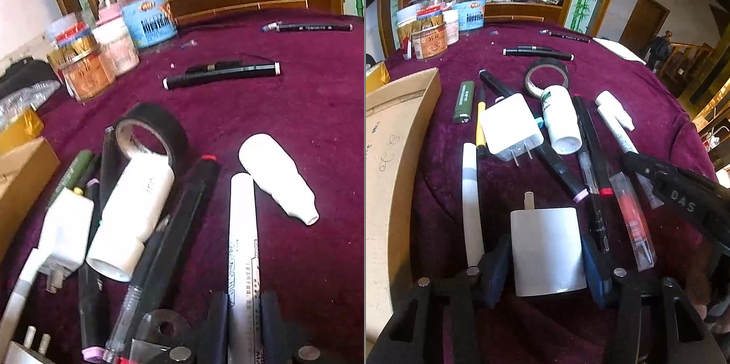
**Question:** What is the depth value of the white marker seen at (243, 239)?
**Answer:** about 13.4 cm

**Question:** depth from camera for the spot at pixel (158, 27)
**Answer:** about 50.4 cm

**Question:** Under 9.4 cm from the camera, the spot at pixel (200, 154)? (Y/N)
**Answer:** N

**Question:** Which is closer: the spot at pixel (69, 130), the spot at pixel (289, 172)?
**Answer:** the spot at pixel (289, 172)

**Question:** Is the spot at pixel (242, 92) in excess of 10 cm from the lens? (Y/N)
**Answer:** Y

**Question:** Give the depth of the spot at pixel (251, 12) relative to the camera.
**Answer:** about 55.4 cm

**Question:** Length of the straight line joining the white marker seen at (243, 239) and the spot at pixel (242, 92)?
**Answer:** about 19.7 cm

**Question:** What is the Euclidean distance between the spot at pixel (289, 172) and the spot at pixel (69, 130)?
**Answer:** about 33.7 cm

